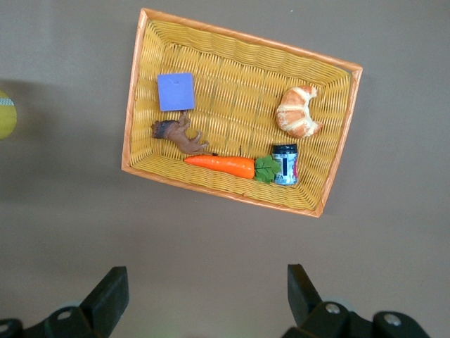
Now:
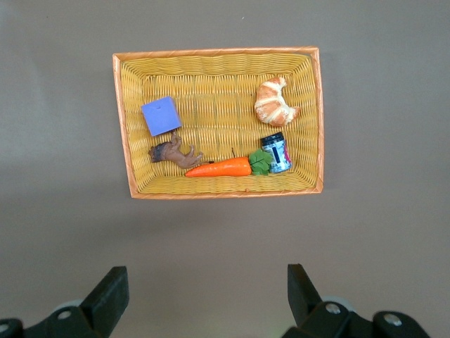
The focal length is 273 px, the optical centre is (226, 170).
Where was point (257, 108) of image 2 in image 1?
[280, 112]
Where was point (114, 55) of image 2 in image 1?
[143, 10]
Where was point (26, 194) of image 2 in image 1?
[6, 133]
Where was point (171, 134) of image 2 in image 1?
[181, 113]
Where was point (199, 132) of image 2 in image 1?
[211, 119]
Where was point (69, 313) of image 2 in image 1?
on the gripper
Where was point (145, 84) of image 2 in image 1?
[168, 52]
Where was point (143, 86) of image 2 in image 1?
[164, 53]
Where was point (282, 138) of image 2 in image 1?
[295, 151]
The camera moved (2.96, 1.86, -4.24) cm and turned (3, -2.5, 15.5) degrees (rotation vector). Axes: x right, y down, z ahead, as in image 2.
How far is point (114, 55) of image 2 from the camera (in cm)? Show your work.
In image 1: (143, 10)
Lens distortion: small
With the camera's turn undone = (143, 10) rotated by (-3, 2.5, -15.5) degrees = (122, 56)
Shift in x = 122 - 114 = 8 px, too small to triangulate
Estimated depth ≈ 50.2 cm
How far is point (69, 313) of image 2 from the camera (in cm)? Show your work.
In image 1: it moves with the camera, so can't triangulate
Estimated depth ≈ 10.4 cm
